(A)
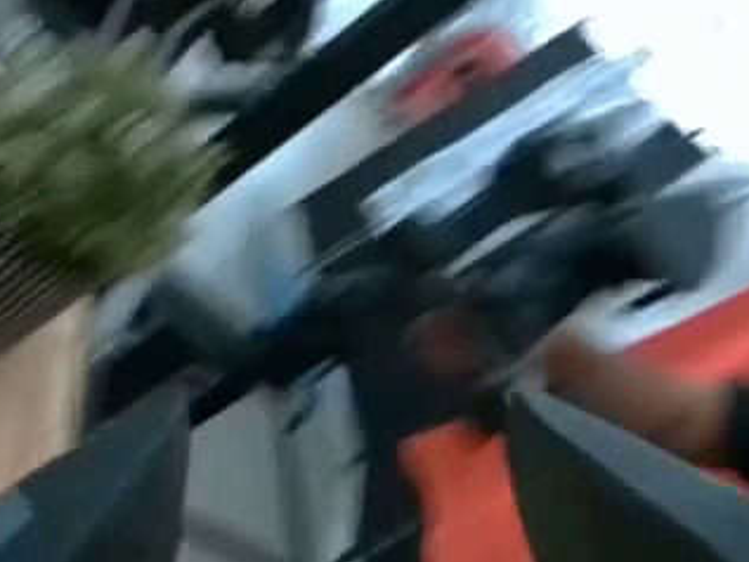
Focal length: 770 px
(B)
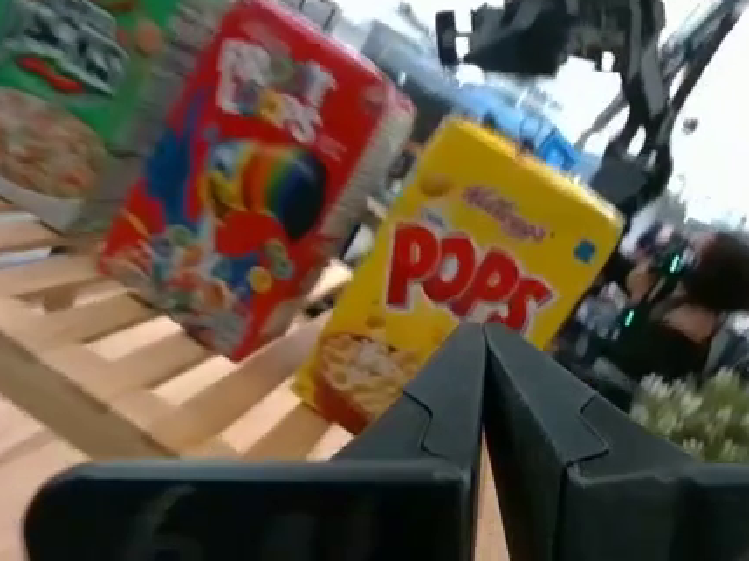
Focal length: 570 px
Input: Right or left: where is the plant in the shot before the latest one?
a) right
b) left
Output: b) left
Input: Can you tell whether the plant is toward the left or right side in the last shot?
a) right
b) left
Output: a) right
